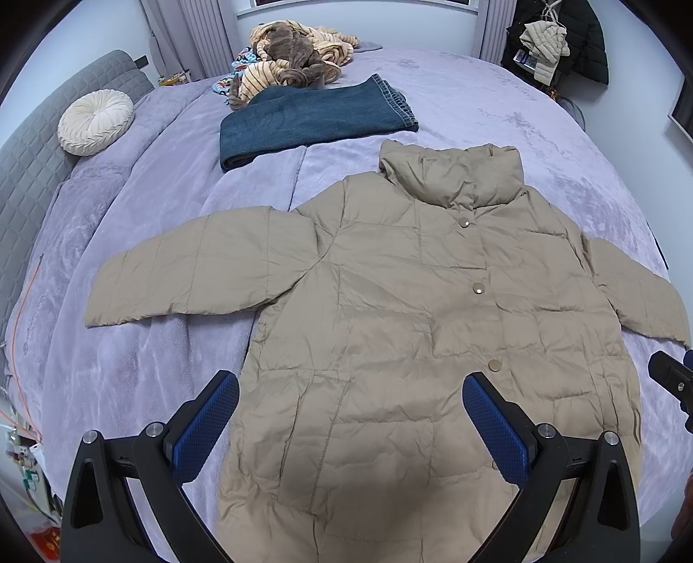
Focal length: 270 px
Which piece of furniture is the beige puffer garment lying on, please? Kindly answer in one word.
Bed
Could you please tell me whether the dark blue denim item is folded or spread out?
It is folded.
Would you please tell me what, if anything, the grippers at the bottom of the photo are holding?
The grippers at the bottom are open and not holding anything.
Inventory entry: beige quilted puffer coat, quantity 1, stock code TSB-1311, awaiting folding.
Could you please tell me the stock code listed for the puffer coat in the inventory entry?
The stock code listed for the puffer coat is TSB-1311.
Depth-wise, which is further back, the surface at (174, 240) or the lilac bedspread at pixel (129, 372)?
The more distant is the surface at (174, 240).
